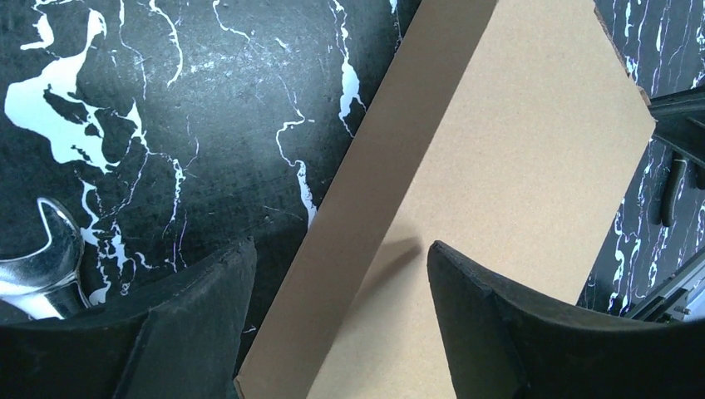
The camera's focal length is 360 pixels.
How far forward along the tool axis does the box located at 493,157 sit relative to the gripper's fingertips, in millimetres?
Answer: 41 millimetres
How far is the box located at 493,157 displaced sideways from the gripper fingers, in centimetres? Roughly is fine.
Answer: 7 centimetres right
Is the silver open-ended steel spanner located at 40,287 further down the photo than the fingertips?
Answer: yes
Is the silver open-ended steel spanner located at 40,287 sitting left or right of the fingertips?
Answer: left
